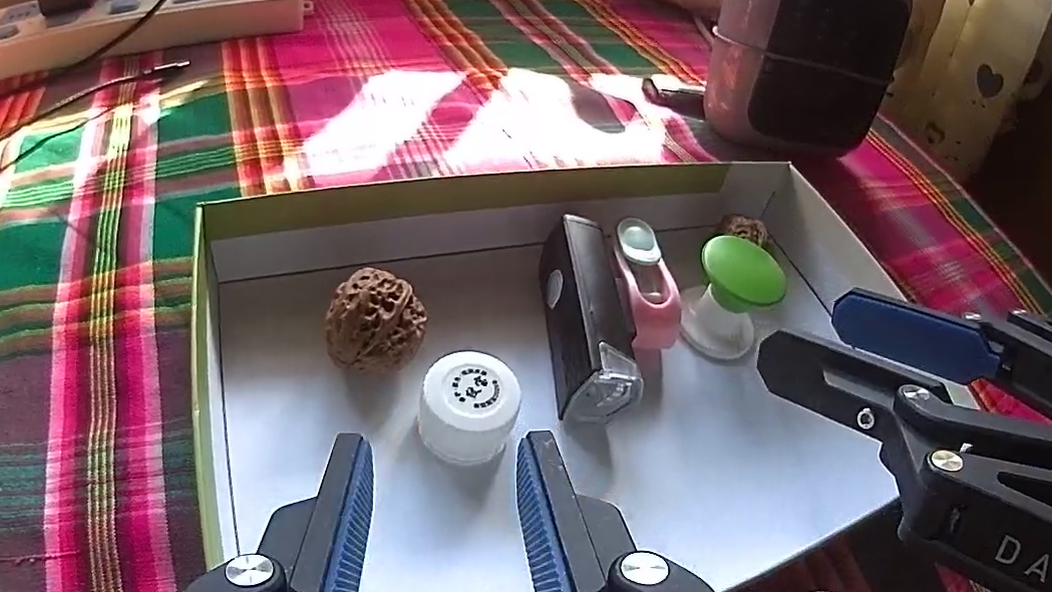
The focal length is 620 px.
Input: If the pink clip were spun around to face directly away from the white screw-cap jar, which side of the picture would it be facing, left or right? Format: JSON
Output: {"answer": "right"}
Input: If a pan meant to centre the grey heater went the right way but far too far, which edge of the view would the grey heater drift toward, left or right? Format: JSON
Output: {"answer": "left"}
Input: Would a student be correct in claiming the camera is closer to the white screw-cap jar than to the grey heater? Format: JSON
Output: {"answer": "yes"}
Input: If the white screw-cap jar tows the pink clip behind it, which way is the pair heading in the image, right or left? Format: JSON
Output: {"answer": "left"}
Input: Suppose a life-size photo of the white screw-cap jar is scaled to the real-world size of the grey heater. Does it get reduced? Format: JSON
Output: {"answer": "no"}
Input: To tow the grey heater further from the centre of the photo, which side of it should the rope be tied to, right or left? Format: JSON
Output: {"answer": "right"}
